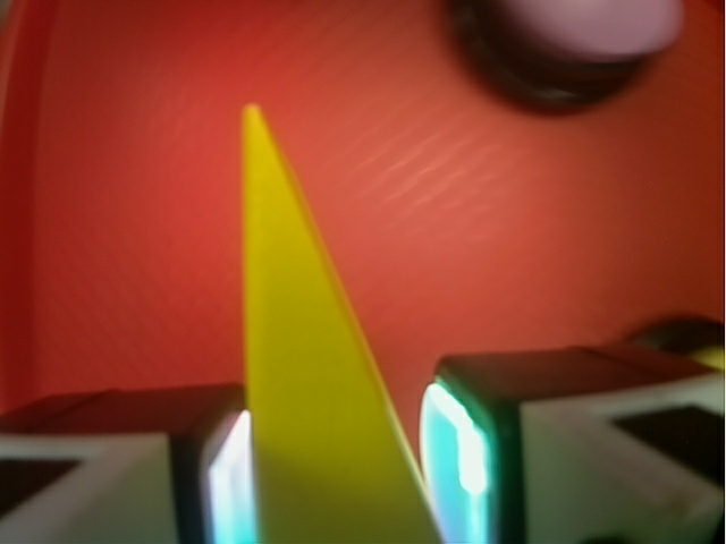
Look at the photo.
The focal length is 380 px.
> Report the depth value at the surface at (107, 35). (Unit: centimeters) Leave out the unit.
13.3
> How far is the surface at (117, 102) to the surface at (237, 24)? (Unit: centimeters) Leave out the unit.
5.4
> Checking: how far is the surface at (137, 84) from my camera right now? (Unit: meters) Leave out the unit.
0.135
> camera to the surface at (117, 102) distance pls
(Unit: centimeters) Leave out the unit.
13.5
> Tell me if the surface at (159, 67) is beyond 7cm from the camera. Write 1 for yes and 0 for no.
1
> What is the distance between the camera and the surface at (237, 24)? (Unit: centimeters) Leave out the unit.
13.3
